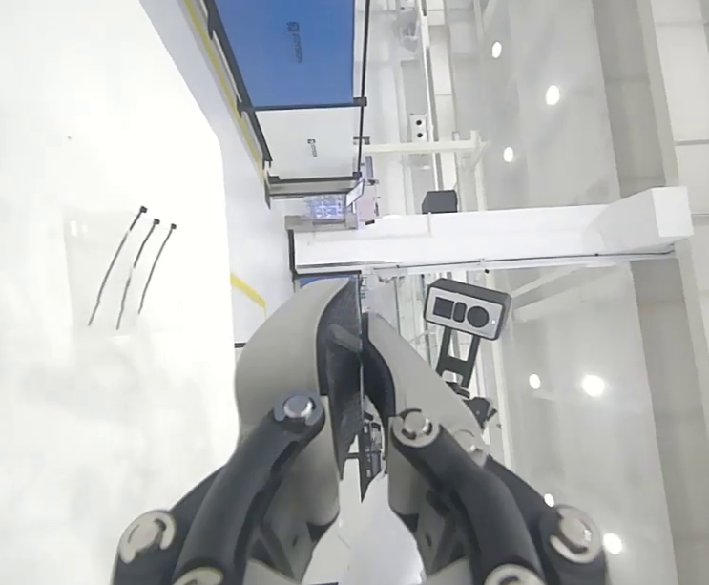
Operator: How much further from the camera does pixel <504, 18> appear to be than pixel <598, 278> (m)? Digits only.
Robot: 0.82
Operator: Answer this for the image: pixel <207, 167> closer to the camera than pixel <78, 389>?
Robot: no
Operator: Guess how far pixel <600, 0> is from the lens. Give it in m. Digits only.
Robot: 3.07
